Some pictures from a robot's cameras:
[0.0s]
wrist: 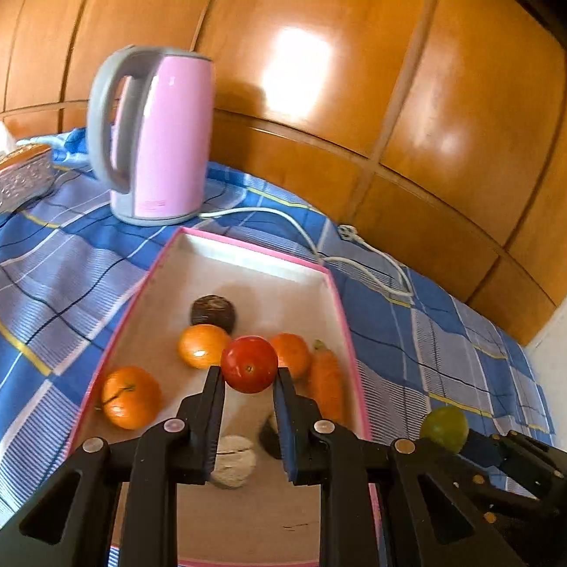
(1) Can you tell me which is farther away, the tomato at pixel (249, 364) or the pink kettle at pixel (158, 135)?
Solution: pink kettle
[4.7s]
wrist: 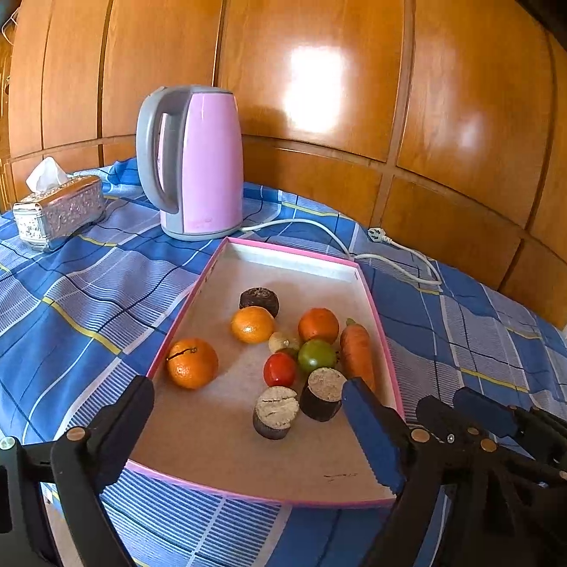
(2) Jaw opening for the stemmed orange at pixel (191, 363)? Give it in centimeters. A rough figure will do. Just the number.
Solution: 4
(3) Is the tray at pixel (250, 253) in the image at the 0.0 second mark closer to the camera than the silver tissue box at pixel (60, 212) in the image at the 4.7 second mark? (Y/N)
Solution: Y.
